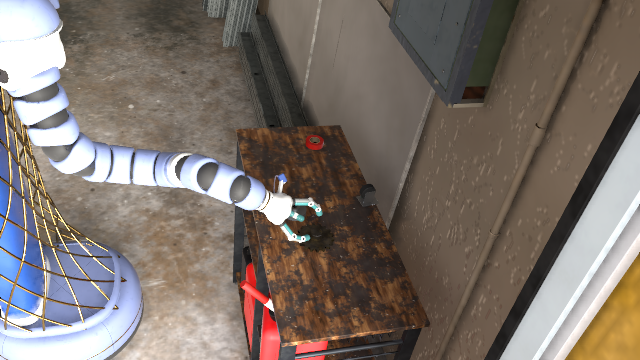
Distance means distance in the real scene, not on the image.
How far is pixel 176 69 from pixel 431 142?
2.597 metres

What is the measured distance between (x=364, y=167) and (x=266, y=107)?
4.140 ft

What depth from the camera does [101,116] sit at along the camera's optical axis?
133.65 inches

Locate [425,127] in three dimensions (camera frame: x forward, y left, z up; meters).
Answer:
(1.848, -0.347, 0.173)

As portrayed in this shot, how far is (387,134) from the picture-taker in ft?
6.857

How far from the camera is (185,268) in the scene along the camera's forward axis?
8.437ft

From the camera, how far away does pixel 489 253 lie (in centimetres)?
151.7

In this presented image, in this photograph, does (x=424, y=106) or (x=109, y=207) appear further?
(x=109, y=207)

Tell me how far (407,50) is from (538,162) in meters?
0.575

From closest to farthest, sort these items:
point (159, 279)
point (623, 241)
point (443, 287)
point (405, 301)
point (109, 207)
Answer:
point (623, 241) → point (405, 301) → point (443, 287) → point (159, 279) → point (109, 207)

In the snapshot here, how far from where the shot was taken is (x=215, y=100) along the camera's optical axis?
3681 millimetres

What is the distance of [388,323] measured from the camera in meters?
1.439

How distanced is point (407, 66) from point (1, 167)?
1323mm

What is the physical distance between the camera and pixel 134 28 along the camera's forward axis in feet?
14.179

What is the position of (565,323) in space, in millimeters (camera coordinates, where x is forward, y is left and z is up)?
(774, -339, -198)

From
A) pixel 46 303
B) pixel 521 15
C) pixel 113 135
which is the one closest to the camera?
pixel 521 15

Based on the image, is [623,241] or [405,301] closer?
[623,241]

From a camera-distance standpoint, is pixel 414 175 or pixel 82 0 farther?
pixel 82 0

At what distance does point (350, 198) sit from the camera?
5.898 ft

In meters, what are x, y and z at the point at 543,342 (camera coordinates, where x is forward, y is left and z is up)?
(0.805, -0.321, -0.233)

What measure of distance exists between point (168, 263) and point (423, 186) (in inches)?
51.38

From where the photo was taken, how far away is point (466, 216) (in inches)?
63.94

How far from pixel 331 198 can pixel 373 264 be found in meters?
0.291
